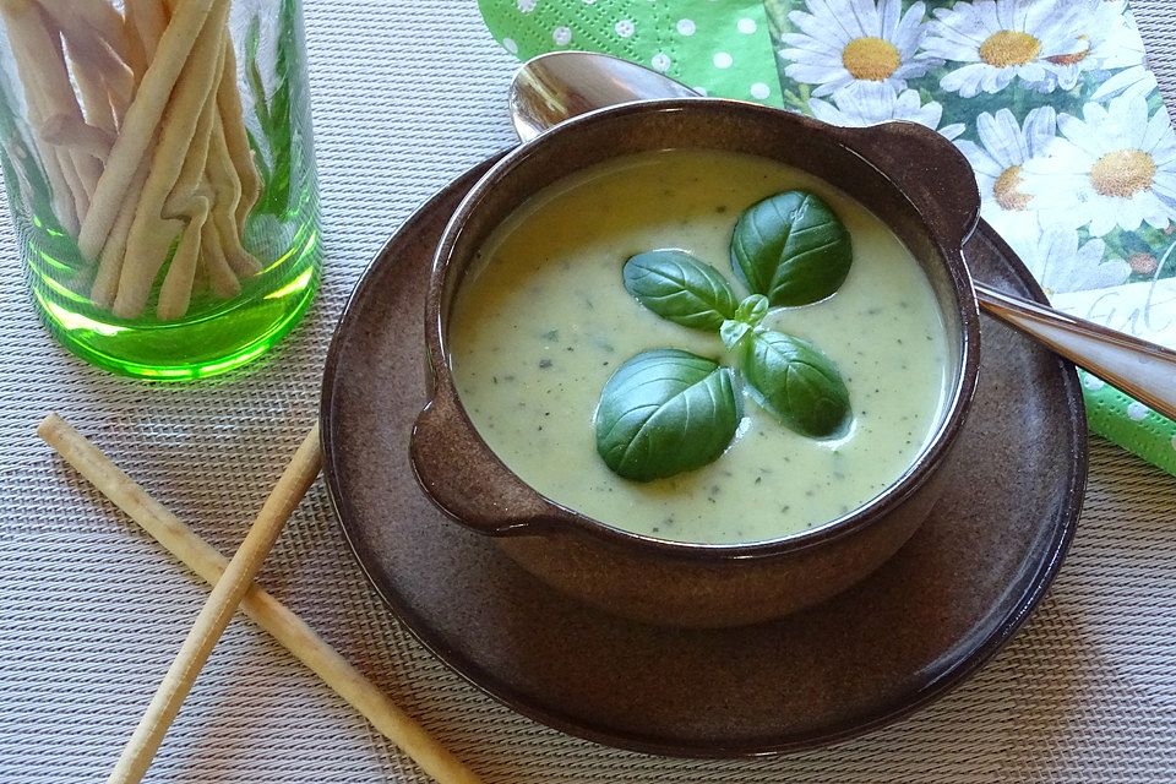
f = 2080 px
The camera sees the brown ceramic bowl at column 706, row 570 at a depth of 0.44 m.
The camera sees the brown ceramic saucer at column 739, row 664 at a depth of 0.48 m.
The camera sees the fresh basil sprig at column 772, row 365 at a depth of 0.48 m.
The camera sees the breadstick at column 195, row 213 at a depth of 0.52 m.
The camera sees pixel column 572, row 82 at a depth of 0.60 m.
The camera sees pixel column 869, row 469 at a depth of 0.48 m.
